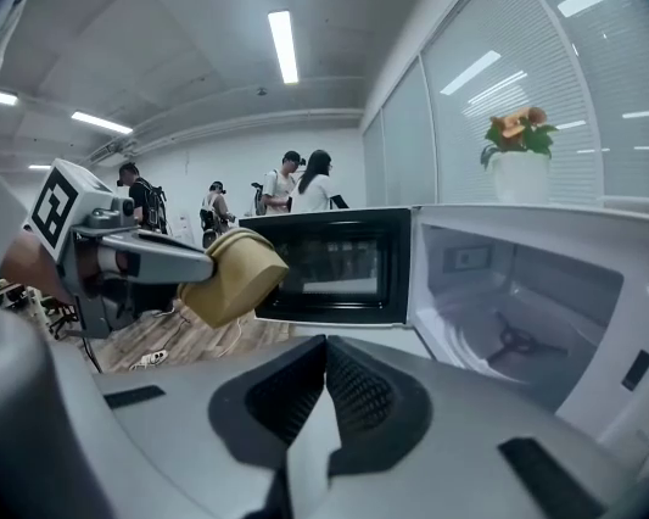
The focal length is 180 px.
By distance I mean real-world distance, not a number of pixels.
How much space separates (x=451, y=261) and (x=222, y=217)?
3.079 meters

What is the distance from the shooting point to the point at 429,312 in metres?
0.326

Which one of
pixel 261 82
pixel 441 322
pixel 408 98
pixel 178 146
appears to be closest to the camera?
pixel 441 322

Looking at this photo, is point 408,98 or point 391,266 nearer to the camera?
point 391,266

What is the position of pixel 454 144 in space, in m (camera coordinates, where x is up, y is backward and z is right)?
(0.766, -0.936, 0.882)

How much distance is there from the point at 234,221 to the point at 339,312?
2.959m

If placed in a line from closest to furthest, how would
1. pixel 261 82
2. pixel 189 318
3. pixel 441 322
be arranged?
pixel 441 322, pixel 189 318, pixel 261 82

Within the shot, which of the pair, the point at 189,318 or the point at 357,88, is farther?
the point at 357,88

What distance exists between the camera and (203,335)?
1.462 meters

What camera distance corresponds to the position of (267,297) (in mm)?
396

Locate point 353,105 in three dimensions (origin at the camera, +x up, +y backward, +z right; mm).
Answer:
(2751, -2623, 510)

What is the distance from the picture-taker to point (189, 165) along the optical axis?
313.6 centimetres

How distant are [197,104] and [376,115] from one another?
3.159 metres

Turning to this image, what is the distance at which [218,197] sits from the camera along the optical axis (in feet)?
8.546

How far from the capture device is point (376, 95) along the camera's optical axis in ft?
6.392

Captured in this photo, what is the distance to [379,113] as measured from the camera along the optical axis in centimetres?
203.8

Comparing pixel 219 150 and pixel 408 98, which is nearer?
pixel 408 98

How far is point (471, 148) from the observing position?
0.804m

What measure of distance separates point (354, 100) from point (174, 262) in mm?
3809

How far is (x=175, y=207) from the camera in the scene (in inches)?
131.12

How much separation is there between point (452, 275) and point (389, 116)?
2.336 metres

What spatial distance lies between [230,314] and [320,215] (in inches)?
8.97

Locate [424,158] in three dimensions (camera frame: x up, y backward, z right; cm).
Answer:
(85.4, -131.6, 85.8)
